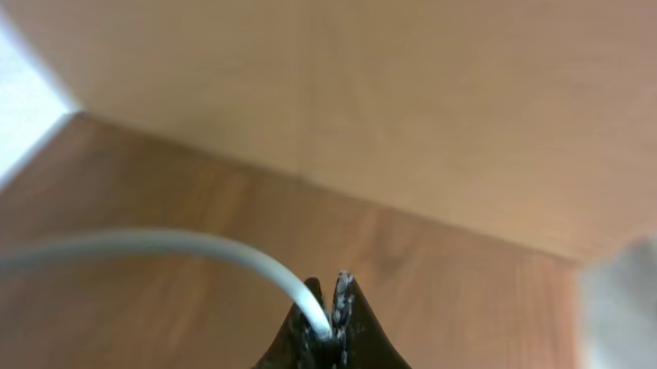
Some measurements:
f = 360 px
### ok so the point at column 311, row 97 and the point at column 17, row 66, which one is further away from the camera in this shot
Answer in a sentence.
Comparing the point at column 311, row 97 with the point at column 17, row 66, the object at greater depth is the point at column 17, row 66.

### What's the as-the-crow-flies distance from the point at column 34, row 82 to the point at column 426, row 265? Answer in a sentence.
The Euclidean distance from the point at column 34, row 82 to the point at column 426, row 265 measures 60 centimeters.

### Quick sanity check: the point at column 426, row 265 more than 100 centimeters out from the camera? Yes or no?
no

### does the point at column 34, row 82 exceed 120 centimeters in distance from the camera
Yes or no?
no

### In this photo, does the point at column 291, row 190 lie less than 30 centimeters from the point the shot was taken from? Yes or no?
no

